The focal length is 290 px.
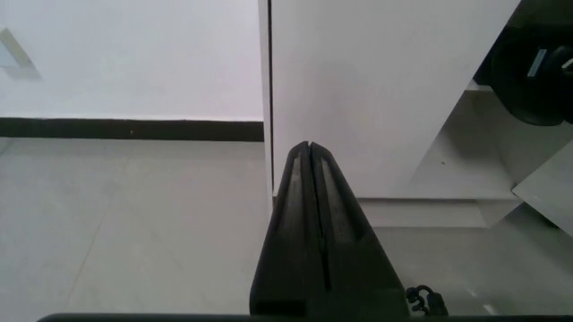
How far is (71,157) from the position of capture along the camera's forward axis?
0.665m

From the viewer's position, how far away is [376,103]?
0.345m

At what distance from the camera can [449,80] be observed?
314 mm

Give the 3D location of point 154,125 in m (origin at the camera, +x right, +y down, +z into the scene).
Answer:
(-0.299, -0.088, 0.670)

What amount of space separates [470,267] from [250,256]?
1.379ft

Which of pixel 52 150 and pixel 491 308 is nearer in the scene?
pixel 491 308

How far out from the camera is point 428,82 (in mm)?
320

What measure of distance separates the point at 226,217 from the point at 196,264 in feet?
0.341

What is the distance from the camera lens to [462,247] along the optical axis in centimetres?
57.7

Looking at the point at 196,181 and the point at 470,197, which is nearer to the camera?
the point at 470,197

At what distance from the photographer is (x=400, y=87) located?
32.6 centimetres

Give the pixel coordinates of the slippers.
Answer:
(537, 76)

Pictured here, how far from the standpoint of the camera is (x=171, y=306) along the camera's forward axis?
0.490 meters

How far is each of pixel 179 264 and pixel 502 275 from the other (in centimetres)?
60.6

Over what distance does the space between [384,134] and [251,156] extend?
0.366 meters

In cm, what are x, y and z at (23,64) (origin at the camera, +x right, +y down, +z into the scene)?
(-49.7, -18.8, 55.2)

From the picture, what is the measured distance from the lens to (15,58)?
0.538 m

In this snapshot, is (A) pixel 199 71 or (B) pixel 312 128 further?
(A) pixel 199 71
